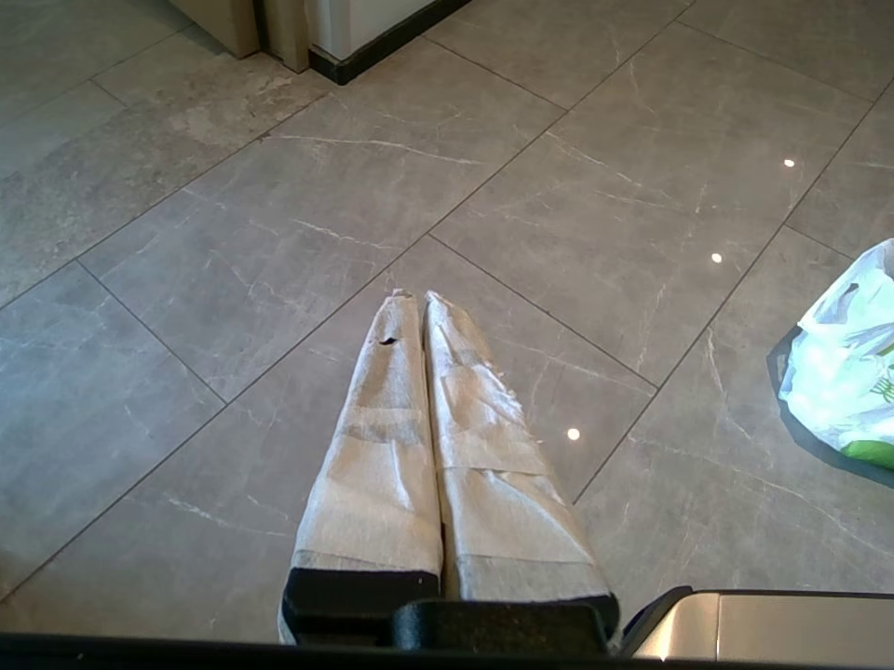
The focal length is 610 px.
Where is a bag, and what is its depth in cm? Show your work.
Location: (882, 362)
Edge pixels: (867, 250), (867, 462)
Size in the image = 462 - 250 = 212 px
True size ≈ 25.7 cm
Depth = focal length × true size / size in the image = 610 × 25.7 / 212 = 73.9 cm
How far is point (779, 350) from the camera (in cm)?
84.7
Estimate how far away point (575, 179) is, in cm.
103.4
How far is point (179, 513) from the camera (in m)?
0.73
